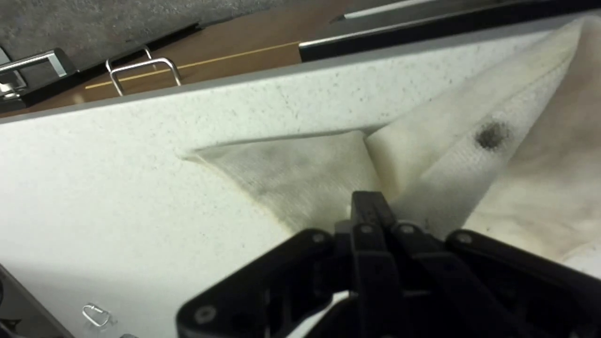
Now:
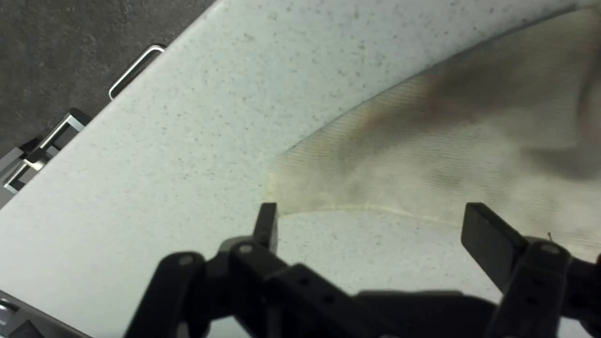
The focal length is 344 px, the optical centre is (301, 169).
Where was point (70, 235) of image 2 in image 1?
[29, 171]
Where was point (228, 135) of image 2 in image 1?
[193, 154]
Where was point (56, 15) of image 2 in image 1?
out of view
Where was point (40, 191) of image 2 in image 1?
[23, 131]
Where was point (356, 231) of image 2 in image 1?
[256, 245]
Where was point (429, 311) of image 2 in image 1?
on the gripper
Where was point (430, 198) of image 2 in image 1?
hidden
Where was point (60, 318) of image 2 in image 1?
out of view
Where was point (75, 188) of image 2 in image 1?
[56, 141]
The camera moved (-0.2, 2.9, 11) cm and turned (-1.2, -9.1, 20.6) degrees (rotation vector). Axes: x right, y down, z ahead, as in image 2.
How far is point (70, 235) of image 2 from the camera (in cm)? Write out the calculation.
Match in image 1: (29, 171)
Lens distortion: small
With the camera's turn undone = (29, 171) rotated by (1.2, 9.1, -20.6) degrees = (122, 241)
Disparity in x = 122 − 70 = 52 px
Pixels from centre = 122 − 301 = -179 px
Depth = (focal length × move right − pixels from centre × move ahead) ÷ disparity = (344 × (-0.2) − (-179) × 11) ÷ 52 = (-68.8 − (-1969)) ÷ 52 = 1900.2 ÷ 52 = 36.5 cm
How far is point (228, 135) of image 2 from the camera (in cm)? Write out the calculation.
Match in image 1: (193, 154)
Lens distortion: small
With the camera's turn undone = (193, 154) rotated by (1.2, 9.1, -20.6) degrees = (250, 176)
Disparity in y = 176 − 135 = 41 px
Pixels from centre = 176 − 169 = 7 px
Depth = (focal length × move down − pixels from centre × move ahead) ÷ disparity = (344 × 2.9 − 7 × 11) ÷ 41 = (997.6 − 77) ÷ 41 = 920.6 ÷ 41 = 22.5 cm
